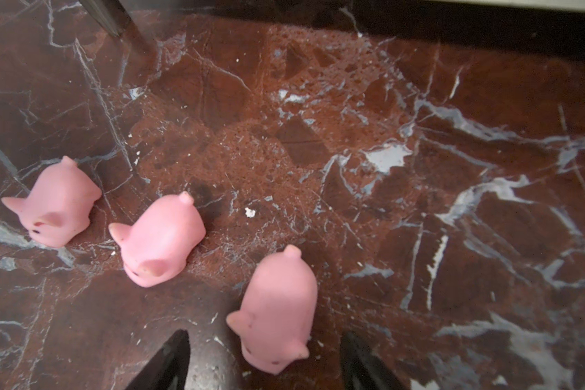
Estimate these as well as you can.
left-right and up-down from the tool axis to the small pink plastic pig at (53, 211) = Left 114 mm; up 28 mm
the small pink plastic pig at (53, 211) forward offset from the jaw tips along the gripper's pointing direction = 54 mm
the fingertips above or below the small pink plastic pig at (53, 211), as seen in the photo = Below
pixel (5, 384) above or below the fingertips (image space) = Below
